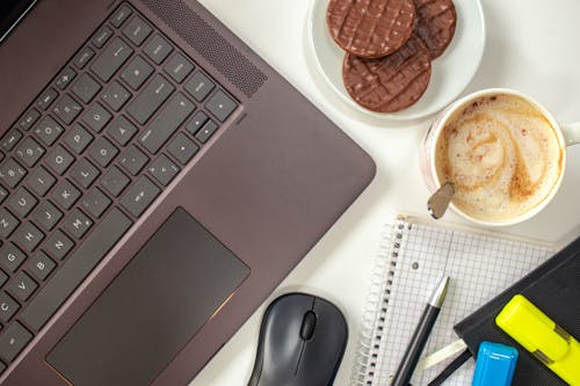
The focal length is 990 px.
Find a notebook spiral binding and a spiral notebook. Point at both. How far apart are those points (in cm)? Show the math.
Notebook spiral binding: pixel (377, 305), depth ≈ 69.1 cm
Spiral notebook: pixel (417, 283), depth ≈ 69.2 cm
Gap in the image plane ≈ 3.1 cm
Depth gap = 69.2 - 69.1 = 0.1 cm
Distance = √(gap in the image plane² + depth gap²) = √(3.1² + 0.1²) = 3.1 cm
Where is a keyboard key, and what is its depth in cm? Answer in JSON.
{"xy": [75, 269], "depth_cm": 63.5}
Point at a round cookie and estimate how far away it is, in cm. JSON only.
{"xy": [389, 78], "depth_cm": 65.4}
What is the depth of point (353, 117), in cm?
68.2
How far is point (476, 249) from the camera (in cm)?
69.3
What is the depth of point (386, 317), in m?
0.690
